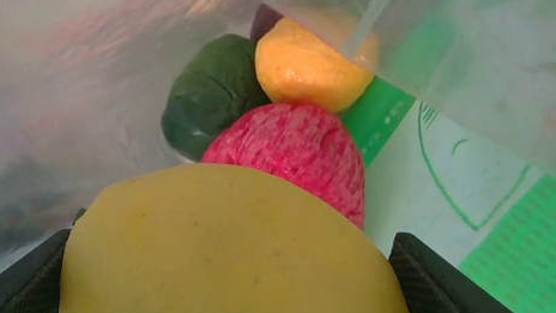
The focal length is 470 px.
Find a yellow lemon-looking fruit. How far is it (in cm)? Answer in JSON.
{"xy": [211, 275], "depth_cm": 6.9}
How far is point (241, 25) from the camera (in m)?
0.37
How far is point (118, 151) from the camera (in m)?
0.43
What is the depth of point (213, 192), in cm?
8.1
